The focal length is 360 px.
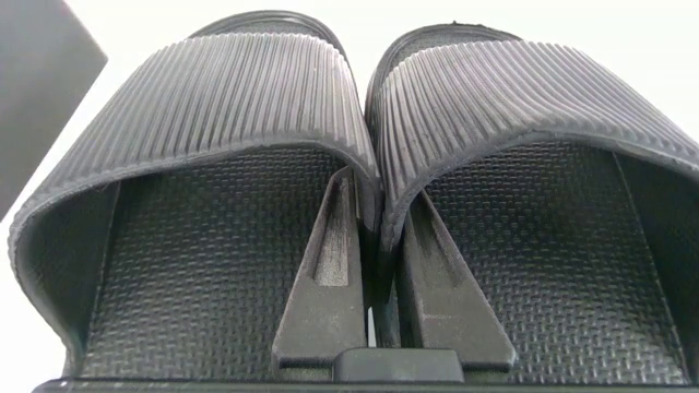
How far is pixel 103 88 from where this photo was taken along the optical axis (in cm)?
27.1

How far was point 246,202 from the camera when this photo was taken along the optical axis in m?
0.121

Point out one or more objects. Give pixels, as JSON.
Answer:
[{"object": "black rubber slippers", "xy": [218, 120]}]
